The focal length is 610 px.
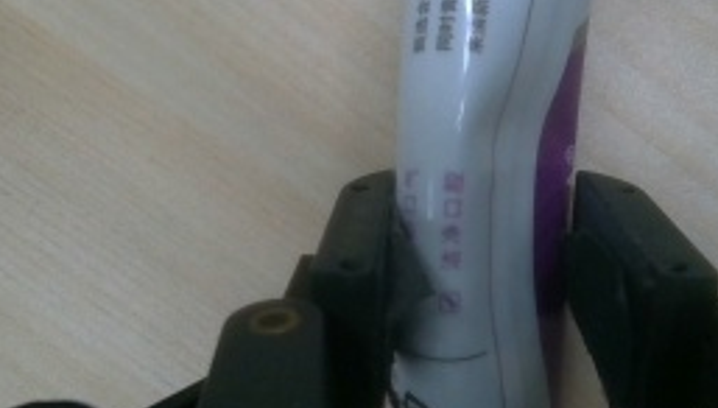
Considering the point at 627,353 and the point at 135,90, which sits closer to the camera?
the point at 627,353

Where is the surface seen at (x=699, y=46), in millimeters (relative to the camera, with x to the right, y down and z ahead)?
(64, -29, 105)

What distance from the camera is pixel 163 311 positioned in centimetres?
13.4

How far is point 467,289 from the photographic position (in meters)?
0.079

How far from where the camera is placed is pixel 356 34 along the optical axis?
11.9cm

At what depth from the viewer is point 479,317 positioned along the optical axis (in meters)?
0.080

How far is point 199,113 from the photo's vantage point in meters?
0.127

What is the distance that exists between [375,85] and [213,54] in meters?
0.034

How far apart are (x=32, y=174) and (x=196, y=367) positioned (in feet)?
0.175

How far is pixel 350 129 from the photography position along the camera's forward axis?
0.121 metres

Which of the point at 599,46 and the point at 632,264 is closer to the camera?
the point at 632,264

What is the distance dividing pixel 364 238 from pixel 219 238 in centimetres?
6.0

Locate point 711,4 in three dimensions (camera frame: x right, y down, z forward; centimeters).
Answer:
(6.5, -3.7, 10.4)

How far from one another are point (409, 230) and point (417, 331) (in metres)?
0.014

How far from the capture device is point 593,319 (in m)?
0.080

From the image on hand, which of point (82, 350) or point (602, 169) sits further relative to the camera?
point (82, 350)

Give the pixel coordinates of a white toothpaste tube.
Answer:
(495, 54)

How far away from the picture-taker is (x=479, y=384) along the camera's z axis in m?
0.082
